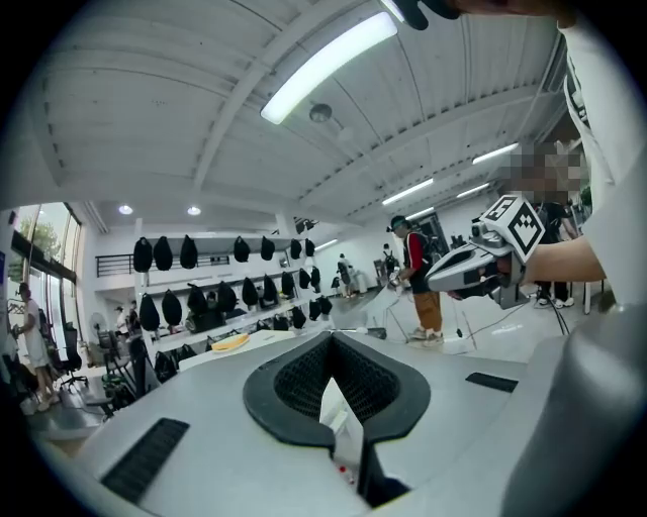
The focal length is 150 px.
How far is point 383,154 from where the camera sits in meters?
1.979

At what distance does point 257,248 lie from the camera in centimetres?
202.8

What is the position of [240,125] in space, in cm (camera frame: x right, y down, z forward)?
(-91.3, -138.2, 116.5)

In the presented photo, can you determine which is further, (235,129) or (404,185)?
(404,185)

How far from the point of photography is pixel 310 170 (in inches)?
89.45

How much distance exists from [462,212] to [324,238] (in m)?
5.317

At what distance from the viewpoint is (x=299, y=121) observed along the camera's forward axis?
135.3 centimetres

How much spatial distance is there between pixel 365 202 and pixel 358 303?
2.819 meters

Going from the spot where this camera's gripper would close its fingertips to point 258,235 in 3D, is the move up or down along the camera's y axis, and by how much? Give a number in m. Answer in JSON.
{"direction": "up", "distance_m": 0.301}

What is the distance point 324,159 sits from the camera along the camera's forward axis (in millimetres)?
2095

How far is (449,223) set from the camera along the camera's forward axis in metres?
4.870

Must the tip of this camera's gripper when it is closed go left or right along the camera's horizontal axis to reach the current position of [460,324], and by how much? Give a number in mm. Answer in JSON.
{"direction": "right", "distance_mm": 1904}

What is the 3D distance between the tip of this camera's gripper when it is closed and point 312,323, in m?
1.959

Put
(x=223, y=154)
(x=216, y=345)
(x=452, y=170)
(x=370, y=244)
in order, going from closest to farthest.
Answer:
1. (x=216, y=345)
2. (x=223, y=154)
3. (x=452, y=170)
4. (x=370, y=244)

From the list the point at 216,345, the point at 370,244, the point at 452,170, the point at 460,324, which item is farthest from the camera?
the point at 370,244

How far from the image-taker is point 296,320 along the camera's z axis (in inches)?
64.14

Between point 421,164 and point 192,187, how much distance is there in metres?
4.017

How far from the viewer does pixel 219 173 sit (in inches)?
65.95

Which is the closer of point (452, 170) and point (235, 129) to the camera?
point (235, 129)

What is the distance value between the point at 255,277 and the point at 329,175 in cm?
212.5

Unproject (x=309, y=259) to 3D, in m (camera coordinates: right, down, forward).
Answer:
(-0.254, 0.017, 2.161)

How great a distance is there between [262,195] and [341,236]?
3.581 m

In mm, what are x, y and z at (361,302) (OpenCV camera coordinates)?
(944, 1254, 4137)

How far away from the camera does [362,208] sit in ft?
14.070

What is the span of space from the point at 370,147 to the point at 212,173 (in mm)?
2313

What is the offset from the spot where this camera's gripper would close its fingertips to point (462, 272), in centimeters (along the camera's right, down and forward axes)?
(17.5, -3.4, 5.8)

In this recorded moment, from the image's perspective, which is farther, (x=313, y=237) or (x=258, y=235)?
(x=313, y=237)
